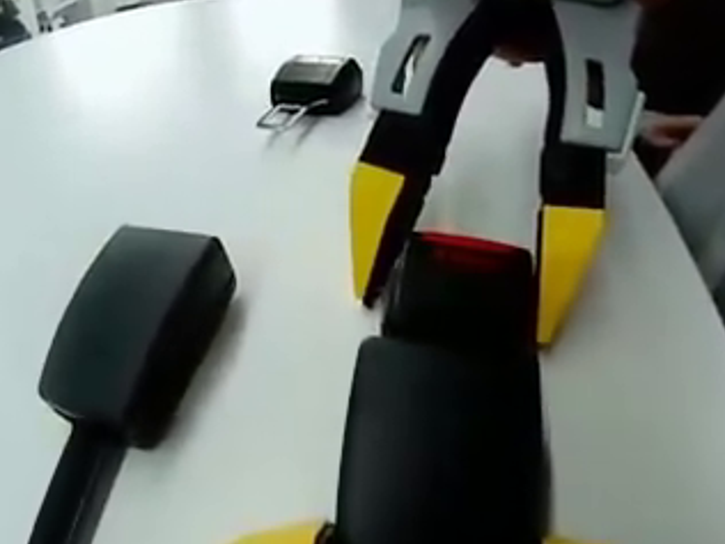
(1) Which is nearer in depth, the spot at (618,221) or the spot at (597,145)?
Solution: spot at (597,145)
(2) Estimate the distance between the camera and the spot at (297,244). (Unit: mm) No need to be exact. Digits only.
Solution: 205
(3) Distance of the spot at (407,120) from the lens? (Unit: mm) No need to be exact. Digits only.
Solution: 171
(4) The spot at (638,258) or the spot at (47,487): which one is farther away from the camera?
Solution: spot at (638,258)
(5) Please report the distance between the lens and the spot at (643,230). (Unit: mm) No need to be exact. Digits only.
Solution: 211
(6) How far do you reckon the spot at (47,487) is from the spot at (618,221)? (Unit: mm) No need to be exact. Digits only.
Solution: 268
